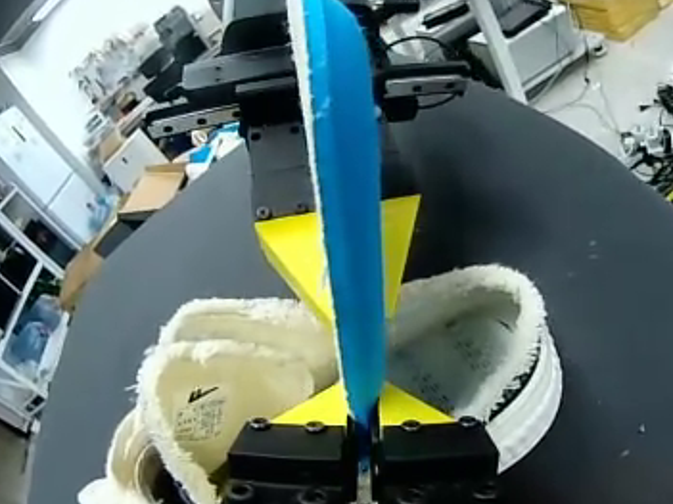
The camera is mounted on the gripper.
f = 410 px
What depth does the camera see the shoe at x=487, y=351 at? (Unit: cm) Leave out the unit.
14.5
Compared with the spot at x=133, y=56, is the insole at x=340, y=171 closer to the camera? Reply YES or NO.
YES.
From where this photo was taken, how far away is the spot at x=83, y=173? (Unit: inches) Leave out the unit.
152.6
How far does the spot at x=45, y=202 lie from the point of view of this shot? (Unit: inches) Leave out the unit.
127.1
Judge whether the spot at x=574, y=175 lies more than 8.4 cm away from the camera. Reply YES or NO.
YES.
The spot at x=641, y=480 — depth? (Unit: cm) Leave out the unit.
9.9
